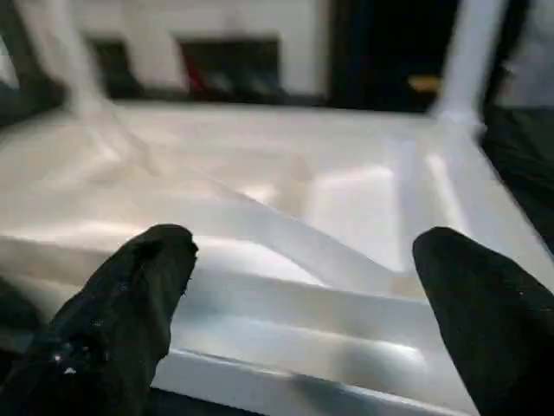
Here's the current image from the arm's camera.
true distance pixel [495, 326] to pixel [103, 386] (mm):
73
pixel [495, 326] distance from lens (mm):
66
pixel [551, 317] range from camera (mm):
58
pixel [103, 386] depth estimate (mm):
57
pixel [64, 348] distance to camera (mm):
54
